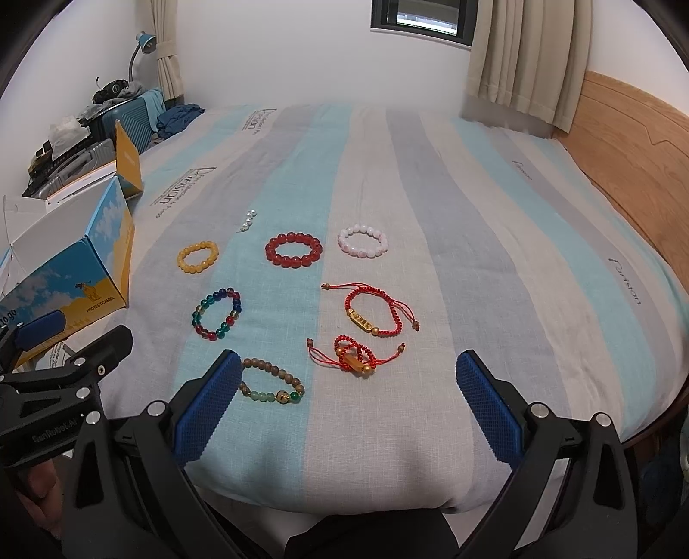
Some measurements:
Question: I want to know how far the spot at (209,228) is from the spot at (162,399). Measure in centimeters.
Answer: 29 cm

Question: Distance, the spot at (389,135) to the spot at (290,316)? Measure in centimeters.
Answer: 78 cm

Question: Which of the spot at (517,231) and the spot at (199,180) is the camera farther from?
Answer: The spot at (199,180)

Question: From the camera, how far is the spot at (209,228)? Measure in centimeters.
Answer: 39 cm

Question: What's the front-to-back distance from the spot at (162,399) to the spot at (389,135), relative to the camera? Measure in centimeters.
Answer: 61 cm

